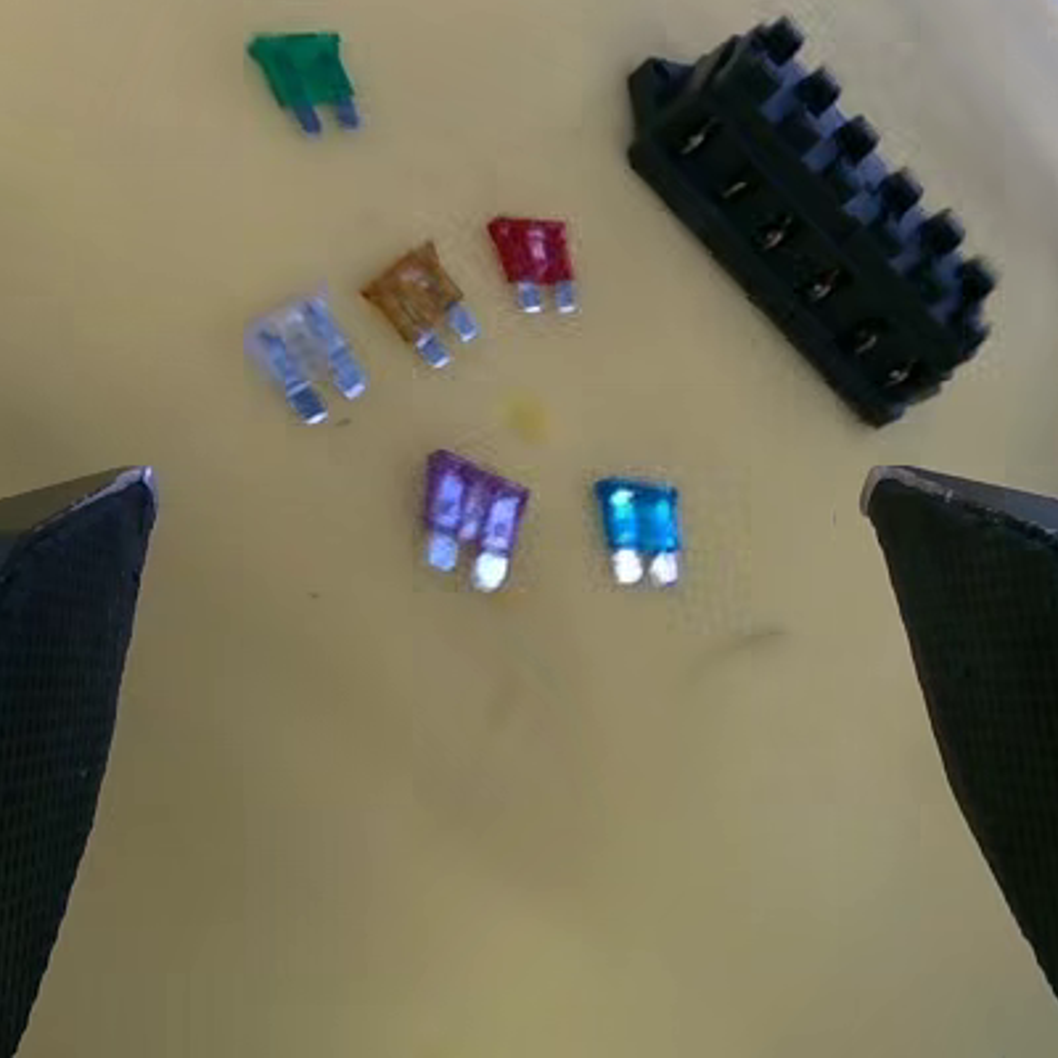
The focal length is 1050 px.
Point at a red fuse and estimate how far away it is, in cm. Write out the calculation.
Location: (527, 260)
Edges: (531, 218), (531, 310)
Span in pixels = 310 − 218 = 92 px
True span ≈ 1.8 cm
Distance = focal length × true span ÷ span in pixels = 1050 × 1.8 ÷ 92 = 20.5 cm
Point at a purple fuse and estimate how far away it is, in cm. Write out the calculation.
Location: (472, 506)
Edges: (451, 570), (481, 469)
Span in pixels = √((481 − 451)² + (570 − 469)²) = 105 px
True span ≈ 1.8 cm
Distance = focal length × true span ÷ span in pixels = 1050 × 1.8 ÷ 105 = 18.0 cm
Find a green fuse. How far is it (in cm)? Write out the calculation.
Location: (302, 72)
Edges: (295, 32), (310, 134)
Span in pixels = √((310 − 295)² + (134 − 32)²) = 103 px
True span ≈ 1.8 cm
Distance = focal length × true span ÷ span in pixels = 1050 × 1.8 ÷ 103 = 18.3 cm
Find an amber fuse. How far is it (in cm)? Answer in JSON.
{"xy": [421, 292], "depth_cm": 18.9}
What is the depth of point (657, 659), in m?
0.184
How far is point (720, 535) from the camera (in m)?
0.208
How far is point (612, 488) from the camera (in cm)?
19.2
